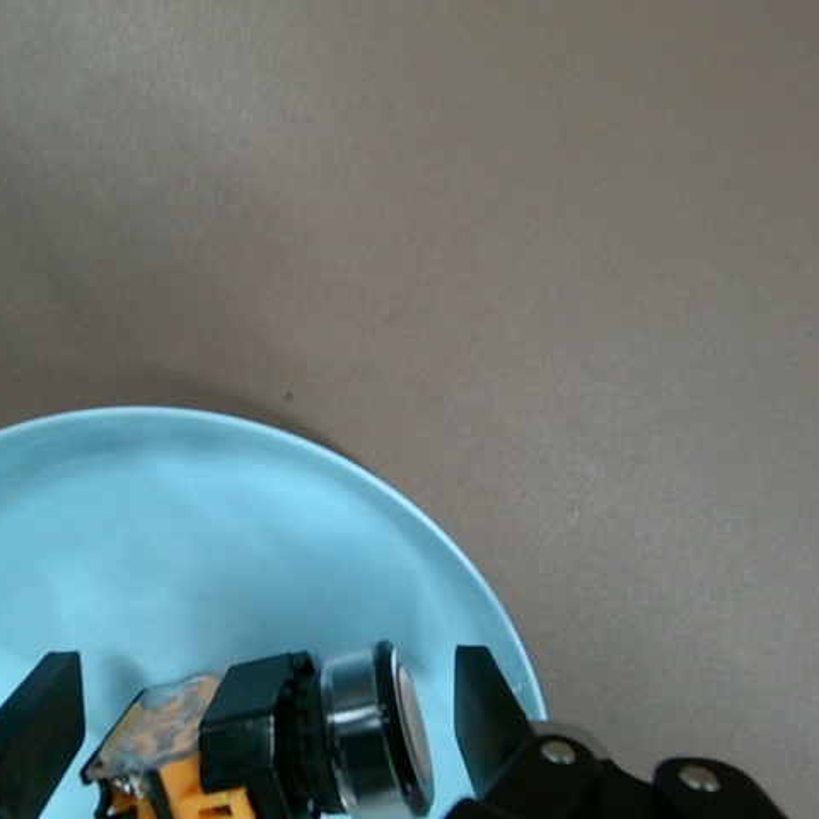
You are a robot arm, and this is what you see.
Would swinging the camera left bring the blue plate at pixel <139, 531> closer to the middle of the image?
Yes

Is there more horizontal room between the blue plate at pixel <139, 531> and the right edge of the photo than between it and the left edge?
Yes

